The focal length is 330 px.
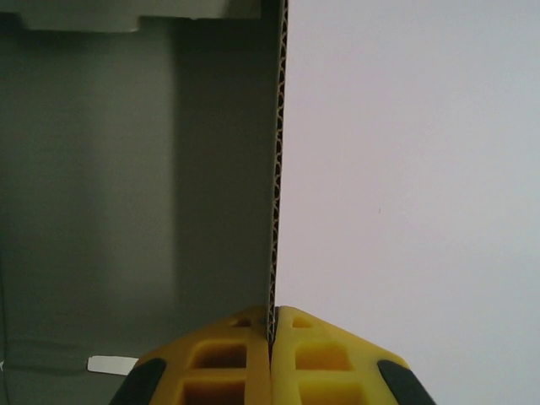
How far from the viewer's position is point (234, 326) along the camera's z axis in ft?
0.258

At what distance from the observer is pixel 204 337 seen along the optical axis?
0.237 feet

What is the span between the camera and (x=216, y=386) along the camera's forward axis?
2.34 inches

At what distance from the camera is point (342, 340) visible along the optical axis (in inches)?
2.76

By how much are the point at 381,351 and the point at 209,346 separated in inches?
1.42

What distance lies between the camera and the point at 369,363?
6.3 cm

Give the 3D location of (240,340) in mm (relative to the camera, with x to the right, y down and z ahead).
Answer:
(-7, 30, 72)

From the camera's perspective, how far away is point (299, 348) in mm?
72

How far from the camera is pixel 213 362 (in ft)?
0.236

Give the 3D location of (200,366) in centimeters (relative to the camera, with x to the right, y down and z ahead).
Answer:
(-1.5, 3.5, 6.9)

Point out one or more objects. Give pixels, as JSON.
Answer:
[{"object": "small white sticker", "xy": [112, 365]}]

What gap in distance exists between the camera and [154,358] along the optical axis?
0.213ft
